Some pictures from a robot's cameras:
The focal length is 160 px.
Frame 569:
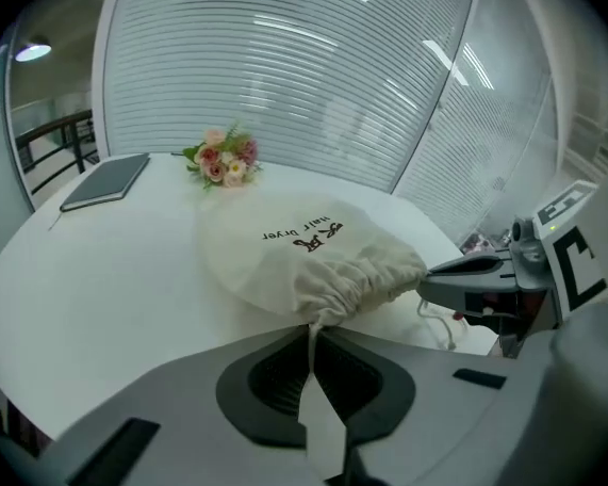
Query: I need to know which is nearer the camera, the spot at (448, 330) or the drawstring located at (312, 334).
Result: The drawstring located at (312, 334)
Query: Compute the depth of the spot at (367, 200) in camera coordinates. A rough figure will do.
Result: 458 mm
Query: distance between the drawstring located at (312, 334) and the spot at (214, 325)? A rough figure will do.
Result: 88 mm
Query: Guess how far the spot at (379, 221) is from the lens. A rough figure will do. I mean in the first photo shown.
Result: 377 mm
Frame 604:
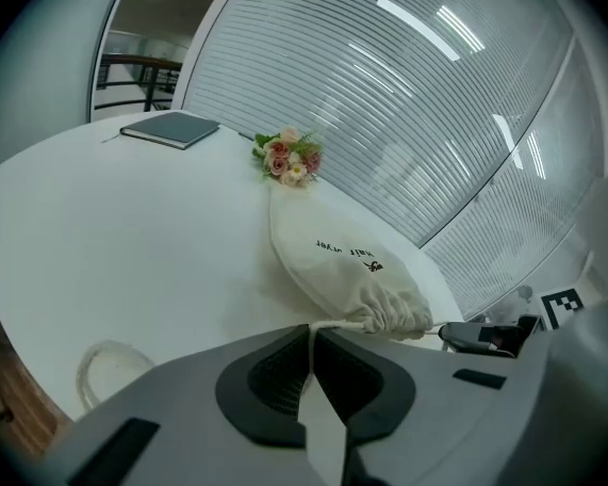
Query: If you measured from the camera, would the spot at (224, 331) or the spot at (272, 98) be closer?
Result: The spot at (224, 331)
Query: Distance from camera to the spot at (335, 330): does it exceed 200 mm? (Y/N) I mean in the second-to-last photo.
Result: N
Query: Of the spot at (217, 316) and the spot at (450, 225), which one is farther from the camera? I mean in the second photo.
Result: The spot at (450, 225)
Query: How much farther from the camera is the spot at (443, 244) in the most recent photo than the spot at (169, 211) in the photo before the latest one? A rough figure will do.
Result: 373 mm
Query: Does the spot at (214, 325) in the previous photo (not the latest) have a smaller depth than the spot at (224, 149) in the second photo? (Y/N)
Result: Y
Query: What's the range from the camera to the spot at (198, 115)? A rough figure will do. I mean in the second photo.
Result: 413 mm
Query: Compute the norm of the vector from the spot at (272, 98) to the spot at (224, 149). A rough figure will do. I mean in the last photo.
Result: 256 mm
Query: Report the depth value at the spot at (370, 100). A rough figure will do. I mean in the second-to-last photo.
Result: 386 mm
